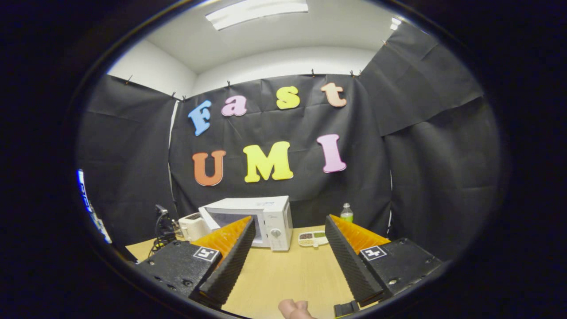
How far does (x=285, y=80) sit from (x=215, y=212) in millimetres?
1206

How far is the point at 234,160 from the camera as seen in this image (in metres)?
0.996

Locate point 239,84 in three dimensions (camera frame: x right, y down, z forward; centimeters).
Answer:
(-40.1, -80.2, 106.3)

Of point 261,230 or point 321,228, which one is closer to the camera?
point 261,230

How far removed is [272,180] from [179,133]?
0.981 m

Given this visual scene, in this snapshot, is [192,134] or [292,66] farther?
[292,66]

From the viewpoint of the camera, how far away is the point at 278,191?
0.950 m

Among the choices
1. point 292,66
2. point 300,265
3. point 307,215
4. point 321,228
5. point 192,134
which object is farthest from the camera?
point 292,66

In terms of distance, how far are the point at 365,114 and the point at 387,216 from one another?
941 millimetres

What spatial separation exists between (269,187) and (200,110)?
97.5 centimetres

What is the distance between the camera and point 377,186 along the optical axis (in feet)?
2.872

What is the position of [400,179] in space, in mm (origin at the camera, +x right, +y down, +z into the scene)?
(787, 129, 722)

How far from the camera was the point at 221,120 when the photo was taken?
3.397 feet

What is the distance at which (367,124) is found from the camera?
93.1 cm

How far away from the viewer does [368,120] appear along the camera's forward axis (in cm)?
93.2

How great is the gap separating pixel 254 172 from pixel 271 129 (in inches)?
14.71

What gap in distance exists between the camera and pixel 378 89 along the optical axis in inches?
29.88

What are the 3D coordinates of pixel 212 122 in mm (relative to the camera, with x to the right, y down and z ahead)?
(-597, -377, 1032)

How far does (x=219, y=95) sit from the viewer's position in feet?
3.470

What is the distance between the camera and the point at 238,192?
0.964 m

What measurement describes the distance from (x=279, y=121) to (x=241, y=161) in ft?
1.430

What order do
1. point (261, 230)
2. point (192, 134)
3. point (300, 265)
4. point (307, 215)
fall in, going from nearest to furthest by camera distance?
point (300, 265) → point (261, 230) → point (307, 215) → point (192, 134)
